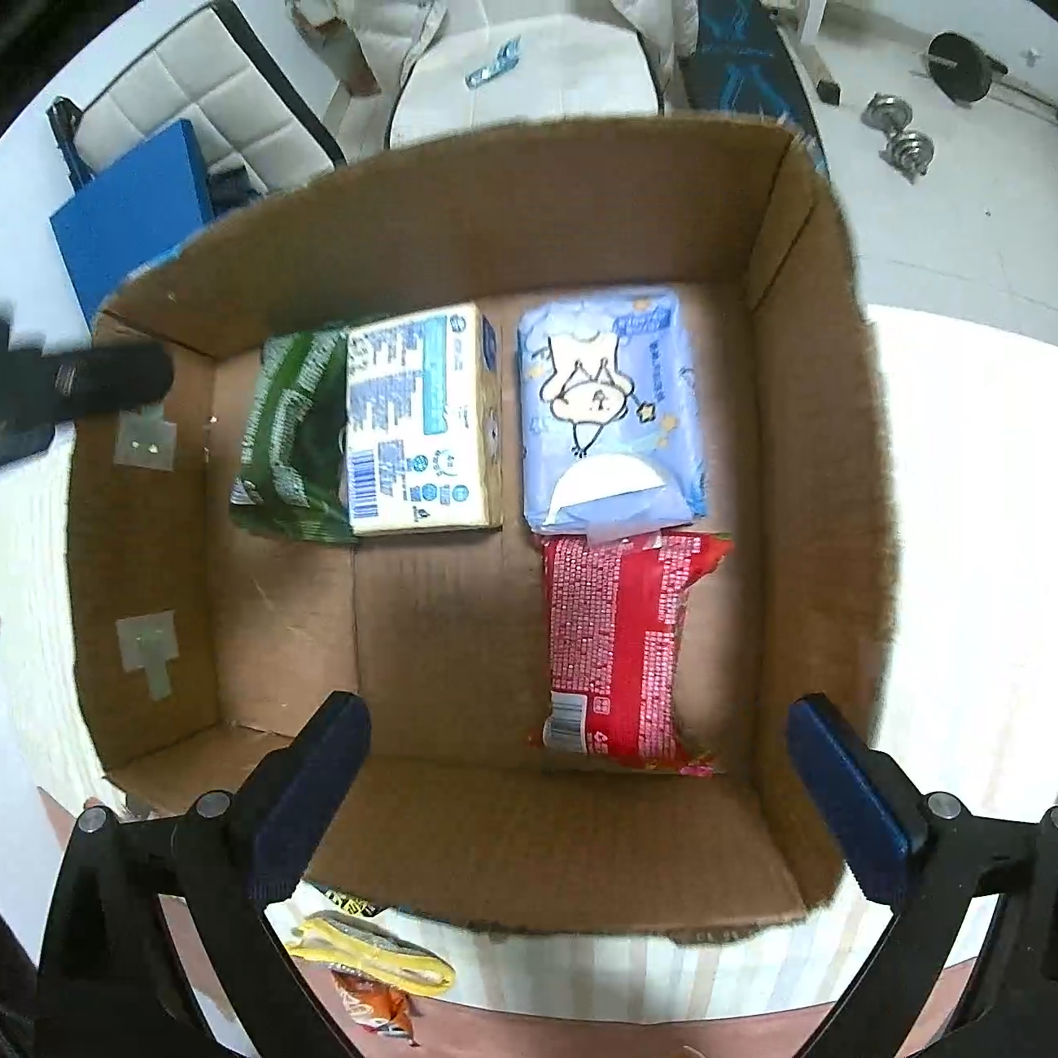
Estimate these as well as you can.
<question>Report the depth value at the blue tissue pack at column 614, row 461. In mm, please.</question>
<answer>approx. 195 mm</answer>
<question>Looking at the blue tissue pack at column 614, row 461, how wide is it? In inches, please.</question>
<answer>approx. 2.8 in</answer>
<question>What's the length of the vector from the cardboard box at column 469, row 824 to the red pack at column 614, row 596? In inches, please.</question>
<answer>approx. 4.6 in</answer>
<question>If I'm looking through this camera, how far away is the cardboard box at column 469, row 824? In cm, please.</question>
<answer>approx. 18.5 cm</answer>
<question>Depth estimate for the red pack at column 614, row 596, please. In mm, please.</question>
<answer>approx. 212 mm</answer>
